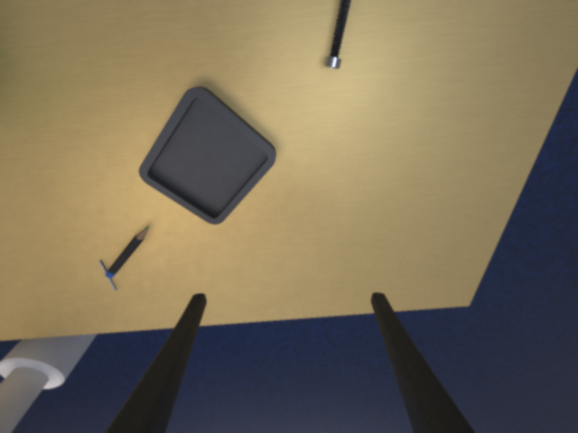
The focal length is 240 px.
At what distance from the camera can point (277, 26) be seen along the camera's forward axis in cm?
18.1

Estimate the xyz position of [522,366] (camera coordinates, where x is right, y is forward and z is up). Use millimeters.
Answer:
(1752, 1838, -1129)

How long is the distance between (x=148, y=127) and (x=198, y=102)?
5.2 centimetres

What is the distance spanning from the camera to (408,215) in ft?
0.884

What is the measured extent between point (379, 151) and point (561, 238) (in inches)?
62.98

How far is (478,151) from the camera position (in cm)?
23.4

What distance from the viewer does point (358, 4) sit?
175 mm

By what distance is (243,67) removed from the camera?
194 mm

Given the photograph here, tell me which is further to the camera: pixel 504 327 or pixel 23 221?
pixel 504 327

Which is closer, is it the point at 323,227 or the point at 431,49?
the point at 431,49

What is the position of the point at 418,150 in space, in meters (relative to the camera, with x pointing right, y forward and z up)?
(0.123, 0.232, 0.063)

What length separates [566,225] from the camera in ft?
3.821

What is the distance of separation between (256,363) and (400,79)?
193.9cm

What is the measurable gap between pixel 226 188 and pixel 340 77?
0.142m

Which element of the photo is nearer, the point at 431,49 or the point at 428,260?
the point at 431,49

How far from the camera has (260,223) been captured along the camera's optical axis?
270 millimetres

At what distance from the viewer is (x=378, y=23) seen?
18.2 cm
